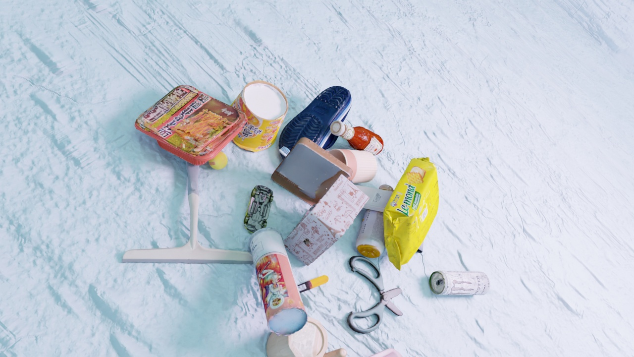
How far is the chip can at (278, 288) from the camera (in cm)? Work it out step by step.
Opposite edges: (259, 230), (291, 334)
Physical size across the line of sight ≈ 20.1 cm
Apparent size = √((291 - 259)² + (334 - 230)²) = 109 px
Focal length ≈ 450 px
Depth = focal length × physical size / apparent size = 450 × 20.1 / 109 = 83.0 cm
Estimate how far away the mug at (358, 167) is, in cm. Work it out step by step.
Opposite edges: (333, 156), (375, 156)
Physical size across the line of sight ≈ 10.2 cm
Apparent size = 375 - 333 = 42 px
Depth = focal length × physical size / apparent size = 450 × 10.2 / 42 = 109.3 cm
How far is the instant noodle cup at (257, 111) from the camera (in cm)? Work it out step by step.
Opposite edges: (259, 80), (259, 151)
Physical size across the line of sight ≈ 16.1 cm
Apparent size = 151 - 80 = 71 px
Depth = focal length × physical size / apparent size = 450 × 16.1 / 71 = 102.0 cm
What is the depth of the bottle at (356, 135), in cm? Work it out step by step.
Opposite edges: (331, 124), (382, 149)
Physical size across the line of sight ≈ 14.1 cm
Apparent size = √((382 - 331)² + (149 - 124)²) = 57 px
Depth = focal length × physical size / apparent size = 450 × 14.1 / 57 = 111.3 cm
